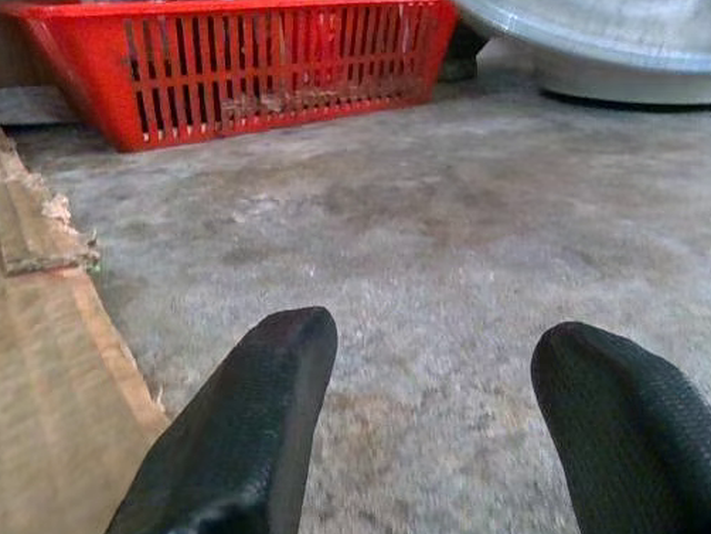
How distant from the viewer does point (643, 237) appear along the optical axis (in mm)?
222

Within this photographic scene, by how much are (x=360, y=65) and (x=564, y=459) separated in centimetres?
38.0

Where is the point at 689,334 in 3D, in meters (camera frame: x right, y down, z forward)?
(0.097, 0.020, 0.161)

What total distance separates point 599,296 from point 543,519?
94 millimetres

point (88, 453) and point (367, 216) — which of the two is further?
point (367, 216)

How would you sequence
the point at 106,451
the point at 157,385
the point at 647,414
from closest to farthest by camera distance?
the point at 647,414 → the point at 106,451 → the point at 157,385

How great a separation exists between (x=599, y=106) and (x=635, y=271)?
291 millimetres

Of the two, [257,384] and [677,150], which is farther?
[677,150]

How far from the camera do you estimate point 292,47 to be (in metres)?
0.392

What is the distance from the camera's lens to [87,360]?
153 millimetres

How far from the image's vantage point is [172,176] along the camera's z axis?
32.3 centimetres

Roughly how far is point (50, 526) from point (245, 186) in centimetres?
21.7

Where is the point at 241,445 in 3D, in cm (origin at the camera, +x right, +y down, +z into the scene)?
(-1.2, 1.9, 6.3)

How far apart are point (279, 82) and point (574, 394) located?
1.161 ft

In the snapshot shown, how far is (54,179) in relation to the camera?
0.324 m

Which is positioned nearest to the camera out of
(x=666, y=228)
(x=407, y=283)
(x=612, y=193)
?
(x=407, y=283)

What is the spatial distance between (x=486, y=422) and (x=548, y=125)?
0.308 m

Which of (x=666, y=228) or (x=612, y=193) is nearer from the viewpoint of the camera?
(x=666, y=228)

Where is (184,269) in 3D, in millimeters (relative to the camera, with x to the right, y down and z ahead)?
(-62, 1, 216)

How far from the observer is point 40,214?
242 mm

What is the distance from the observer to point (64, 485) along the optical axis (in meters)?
0.114

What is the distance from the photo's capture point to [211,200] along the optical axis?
28.5cm

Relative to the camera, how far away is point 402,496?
11.5 cm
